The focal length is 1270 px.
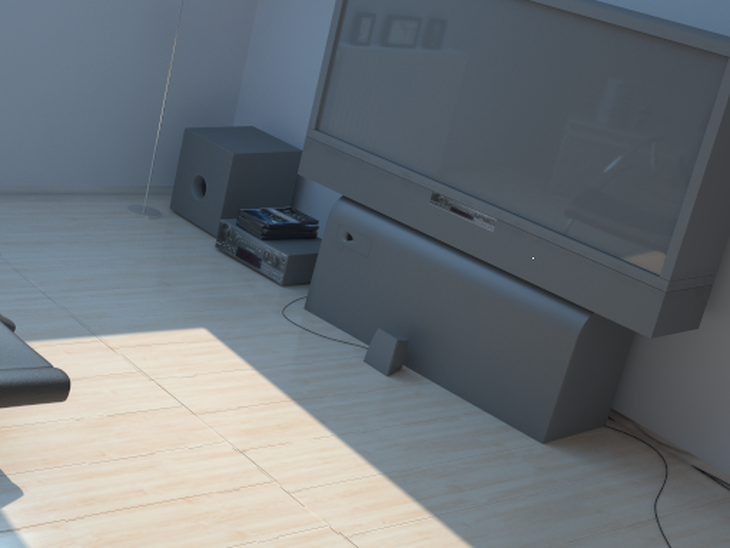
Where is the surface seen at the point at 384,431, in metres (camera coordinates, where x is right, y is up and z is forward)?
(0.06, -0.52, 4.19)

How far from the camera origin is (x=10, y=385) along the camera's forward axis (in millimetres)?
2273

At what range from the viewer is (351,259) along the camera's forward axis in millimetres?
4948

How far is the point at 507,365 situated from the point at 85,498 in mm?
1714

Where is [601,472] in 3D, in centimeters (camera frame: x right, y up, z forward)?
(79, -66, 429)

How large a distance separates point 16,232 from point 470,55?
2.03 m

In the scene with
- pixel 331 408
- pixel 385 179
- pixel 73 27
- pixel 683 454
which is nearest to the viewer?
pixel 331 408

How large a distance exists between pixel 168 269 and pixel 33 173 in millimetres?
982

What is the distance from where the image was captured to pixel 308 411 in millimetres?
4194

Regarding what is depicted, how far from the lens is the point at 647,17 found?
423cm

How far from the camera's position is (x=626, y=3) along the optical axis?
465 centimetres

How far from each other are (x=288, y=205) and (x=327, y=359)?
1453mm

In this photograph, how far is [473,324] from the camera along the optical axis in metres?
4.57

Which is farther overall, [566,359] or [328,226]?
[328,226]

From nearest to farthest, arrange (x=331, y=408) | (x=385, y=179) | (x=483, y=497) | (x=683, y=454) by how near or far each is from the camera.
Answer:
(x=483, y=497) < (x=331, y=408) < (x=683, y=454) < (x=385, y=179)

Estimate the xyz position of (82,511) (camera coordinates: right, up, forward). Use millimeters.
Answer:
(-734, -617, 3262)

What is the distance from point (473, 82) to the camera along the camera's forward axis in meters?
4.56

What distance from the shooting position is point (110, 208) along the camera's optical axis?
582 cm

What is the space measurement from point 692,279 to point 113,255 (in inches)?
91.9

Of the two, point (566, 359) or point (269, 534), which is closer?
point (269, 534)

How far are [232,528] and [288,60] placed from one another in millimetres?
3168

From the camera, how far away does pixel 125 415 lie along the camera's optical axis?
3843mm

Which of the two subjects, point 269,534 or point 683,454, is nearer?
point 269,534
